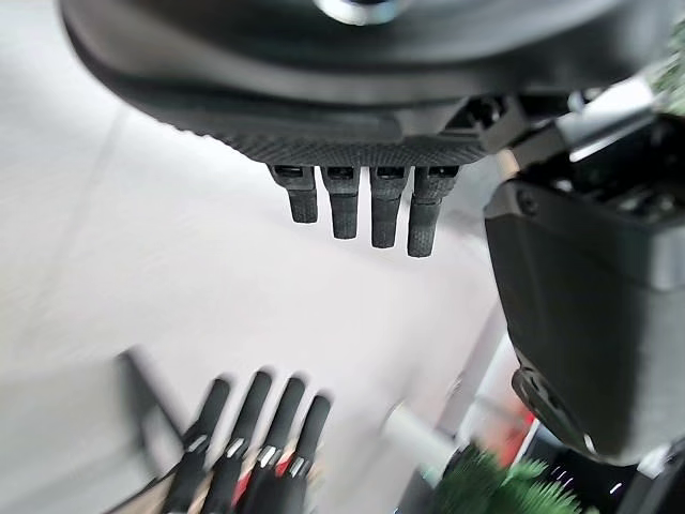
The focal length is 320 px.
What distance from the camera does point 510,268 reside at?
0.074m

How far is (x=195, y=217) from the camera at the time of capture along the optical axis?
67.2cm

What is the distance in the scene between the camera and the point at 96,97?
1.613 ft

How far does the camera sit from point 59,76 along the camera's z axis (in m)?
0.453

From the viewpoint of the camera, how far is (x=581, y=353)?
0.214 ft

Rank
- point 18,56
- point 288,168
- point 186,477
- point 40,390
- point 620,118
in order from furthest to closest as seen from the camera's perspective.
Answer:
point 40,390, point 18,56, point 186,477, point 288,168, point 620,118

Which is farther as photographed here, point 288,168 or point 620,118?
point 288,168

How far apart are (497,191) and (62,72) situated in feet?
2.135

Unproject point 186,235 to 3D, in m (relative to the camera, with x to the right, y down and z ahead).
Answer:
(-0.362, -0.070, 0.673)

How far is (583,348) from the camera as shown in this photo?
64 mm

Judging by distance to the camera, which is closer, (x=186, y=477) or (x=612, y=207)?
(x=612, y=207)

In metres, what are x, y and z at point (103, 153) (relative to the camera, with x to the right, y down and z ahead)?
(-0.419, -0.187, 0.525)

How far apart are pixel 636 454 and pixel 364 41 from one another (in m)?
0.093

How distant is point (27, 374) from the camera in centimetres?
56.4

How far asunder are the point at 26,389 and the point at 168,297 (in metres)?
0.276

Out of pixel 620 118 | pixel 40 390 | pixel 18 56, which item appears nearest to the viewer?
pixel 620 118

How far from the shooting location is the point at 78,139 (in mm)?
496

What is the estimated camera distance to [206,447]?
0.188 m

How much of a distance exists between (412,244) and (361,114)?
0.108 m

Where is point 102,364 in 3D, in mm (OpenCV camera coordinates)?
(-524, 195, 653)

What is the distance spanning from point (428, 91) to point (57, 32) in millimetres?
650

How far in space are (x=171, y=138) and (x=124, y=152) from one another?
0.264 ft

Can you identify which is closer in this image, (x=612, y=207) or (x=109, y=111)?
(x=612, y=207)
